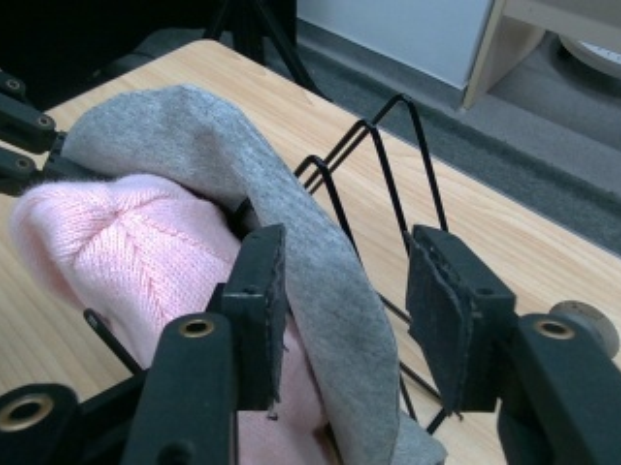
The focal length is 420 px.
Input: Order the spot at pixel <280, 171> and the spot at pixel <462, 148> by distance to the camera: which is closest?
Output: spot at pixel <280, 171>
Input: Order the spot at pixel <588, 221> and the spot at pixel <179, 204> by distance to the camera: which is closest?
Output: spot at pixel <179, 204>
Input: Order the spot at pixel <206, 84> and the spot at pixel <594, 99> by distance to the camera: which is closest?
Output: spot at pixel <206, 84>
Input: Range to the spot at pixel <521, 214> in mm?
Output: 377
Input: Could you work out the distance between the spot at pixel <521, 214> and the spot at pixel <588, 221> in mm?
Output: 919
